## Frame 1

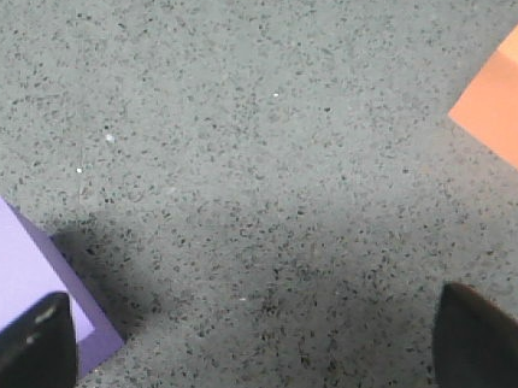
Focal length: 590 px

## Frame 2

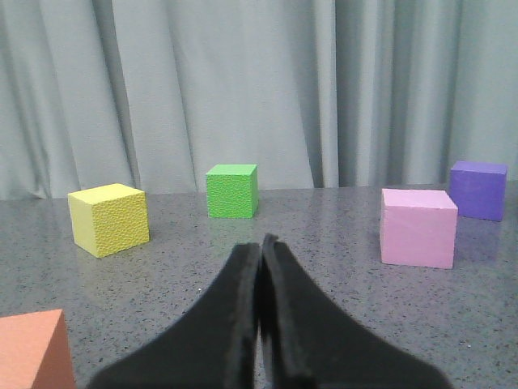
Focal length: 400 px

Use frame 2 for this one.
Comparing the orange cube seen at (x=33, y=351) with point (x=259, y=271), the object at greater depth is the orange cube seen at (x=33, y=351).
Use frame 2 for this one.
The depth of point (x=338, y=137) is 678 mm.
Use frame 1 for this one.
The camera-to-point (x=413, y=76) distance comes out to 303 mm.
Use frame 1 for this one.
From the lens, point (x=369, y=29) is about 311 mm away.
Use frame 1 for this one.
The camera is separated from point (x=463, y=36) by 312 mm.
